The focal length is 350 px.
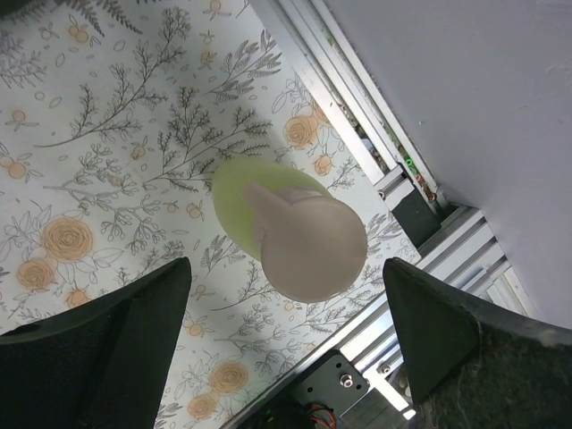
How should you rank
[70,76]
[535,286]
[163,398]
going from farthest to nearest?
[535,286], [163,398], [70,76]

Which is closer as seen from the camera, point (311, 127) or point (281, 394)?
point (311, 127)

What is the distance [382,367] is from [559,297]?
206mm

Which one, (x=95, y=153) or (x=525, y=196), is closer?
(x=95, y=153)

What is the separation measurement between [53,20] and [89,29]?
0.081ft

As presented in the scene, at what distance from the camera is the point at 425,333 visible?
0.338 ft

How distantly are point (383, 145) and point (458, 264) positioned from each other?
161mm

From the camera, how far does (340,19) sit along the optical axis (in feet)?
1.153

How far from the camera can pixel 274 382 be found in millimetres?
371

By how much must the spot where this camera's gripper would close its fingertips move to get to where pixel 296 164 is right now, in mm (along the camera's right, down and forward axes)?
(7, -69, 177)

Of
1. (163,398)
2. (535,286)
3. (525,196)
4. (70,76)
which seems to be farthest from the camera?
(535,286)

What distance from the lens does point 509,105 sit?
0.827 ft

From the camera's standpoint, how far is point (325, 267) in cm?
14.8

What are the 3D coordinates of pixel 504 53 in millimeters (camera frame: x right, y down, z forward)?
(141, -108, 227)

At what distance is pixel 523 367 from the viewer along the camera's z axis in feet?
0.198

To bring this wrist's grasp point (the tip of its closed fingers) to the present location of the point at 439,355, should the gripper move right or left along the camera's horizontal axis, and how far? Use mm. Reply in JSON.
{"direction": "right", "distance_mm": 41}

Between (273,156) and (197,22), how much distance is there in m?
0.125

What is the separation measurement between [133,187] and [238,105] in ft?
0.374

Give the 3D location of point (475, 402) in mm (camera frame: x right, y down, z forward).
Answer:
(41, 41, 76)

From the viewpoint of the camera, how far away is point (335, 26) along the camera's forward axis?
356mm

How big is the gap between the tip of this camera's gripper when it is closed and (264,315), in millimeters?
218

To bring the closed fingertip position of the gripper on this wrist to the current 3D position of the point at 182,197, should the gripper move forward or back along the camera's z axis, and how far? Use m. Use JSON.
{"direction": "forward", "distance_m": 0.160}

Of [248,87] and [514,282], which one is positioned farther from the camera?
[514,282]

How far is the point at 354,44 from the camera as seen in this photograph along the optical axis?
363 millimetres

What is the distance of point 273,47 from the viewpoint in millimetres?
300

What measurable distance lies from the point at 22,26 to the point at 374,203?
325 millimetres

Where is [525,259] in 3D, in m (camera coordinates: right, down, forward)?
(0.256, 0.045, 0.376)
